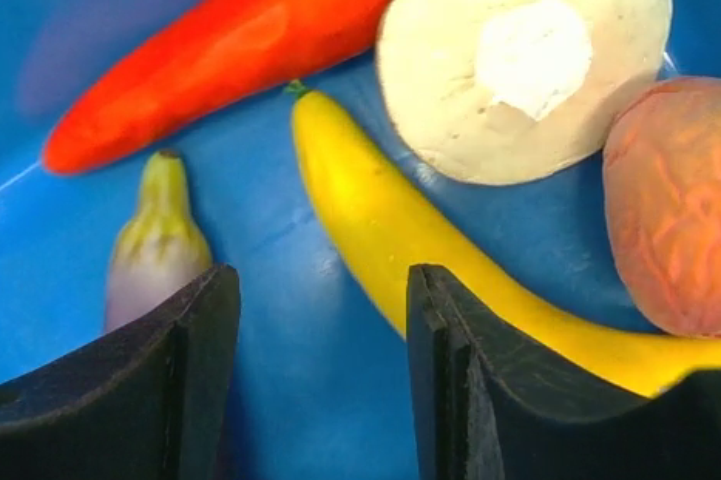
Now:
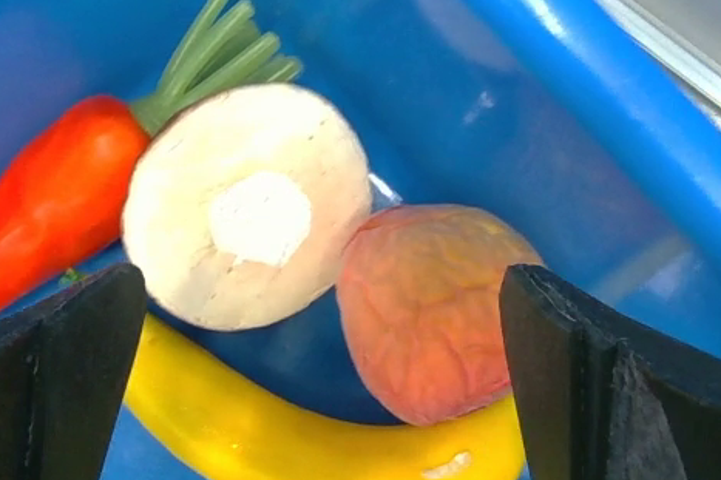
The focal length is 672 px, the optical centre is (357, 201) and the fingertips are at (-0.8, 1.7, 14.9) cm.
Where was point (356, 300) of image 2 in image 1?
[638, 169]
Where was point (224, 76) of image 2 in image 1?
out of view
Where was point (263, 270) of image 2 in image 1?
[517, 119]
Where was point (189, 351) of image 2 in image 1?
[410, 192]
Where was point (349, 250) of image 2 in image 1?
[636, 113]
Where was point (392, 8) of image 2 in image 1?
out of view
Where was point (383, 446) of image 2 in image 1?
[613, 350]
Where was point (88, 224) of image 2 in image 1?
[334, 29]
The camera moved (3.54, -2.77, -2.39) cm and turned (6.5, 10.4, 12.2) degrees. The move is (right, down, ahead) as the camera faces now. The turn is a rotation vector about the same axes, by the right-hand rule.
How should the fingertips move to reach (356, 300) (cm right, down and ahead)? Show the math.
In image 1: (638, 169)
Lens distortion: small
Corrected for the turn = (638, 169) rotated by (-6.5, -10.4, -12.2) degrees = (499, 202)
Disparity in x = 499 − 356 = 143 px
Pixels from centre = 499 − 357 = 142 px
Depth = (focal length × move right − pixels from centre × move ahead) / disparity = (672 × 3.54 − 142 × (-2.39)) / 143 = (2378.88 − (-339.38)) / 143 = 2718.26 / 143 = 19.0 cm
Right of the camera = (x − centre x) × depth / focal length = (356 − 357) × 19.0 / 672 = 0.0 cm
Down from the camera = (y − centre y) × depth / focal length = (300 − 201) × 19.0 / 672 = 2.8 cm
From the fingertips = (right, down, depth) − fingertips = (0.0, 2.8, 19.0) − (-0.8, 1.7, 14.9) = (0.8, 1.1, 4.1) cm
Between the fingers? no
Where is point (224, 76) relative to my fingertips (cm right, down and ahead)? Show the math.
In image 1: out of view, so can't triangulate
Estimated depth ≈ 20.6 cm
Right of the camera = (x − centre x) × depth / focal length = (224 − 357) × 20.6 / 672 = -4.1 cm
Down from the camera = (y − centre y) × depth / focal length = (76 − 201) × 20.6 / 672 = -3.8 cm
From the fingertips = (right, down, depth) − fingertips = (-4.1, -3.8, 20.6) − (-0.8, 1.7, 14.9) = (-3.3, -5.5, 5.7) cm
Between the fingers? no
